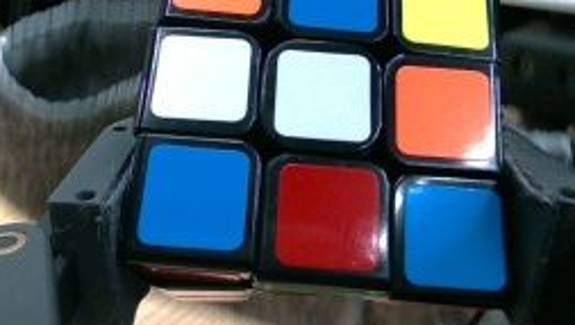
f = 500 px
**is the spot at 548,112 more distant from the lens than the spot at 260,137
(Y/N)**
Y

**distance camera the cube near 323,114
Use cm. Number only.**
8.8

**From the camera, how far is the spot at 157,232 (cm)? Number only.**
8.1

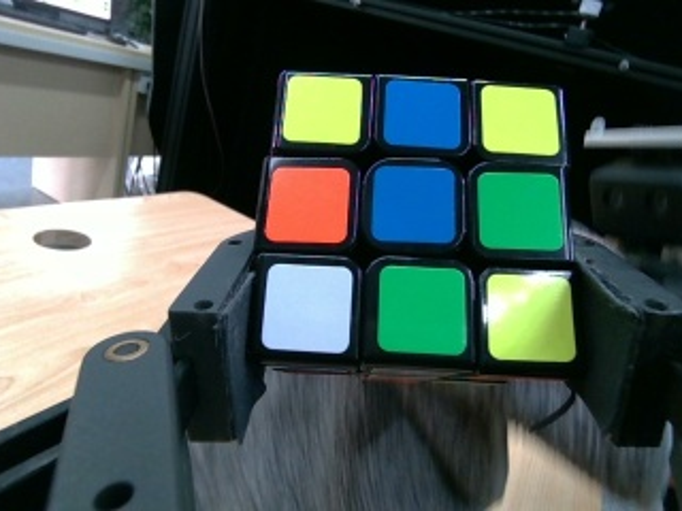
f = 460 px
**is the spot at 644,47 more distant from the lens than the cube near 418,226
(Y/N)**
Y

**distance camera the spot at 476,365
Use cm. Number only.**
8.2

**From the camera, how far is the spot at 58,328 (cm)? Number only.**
34.2

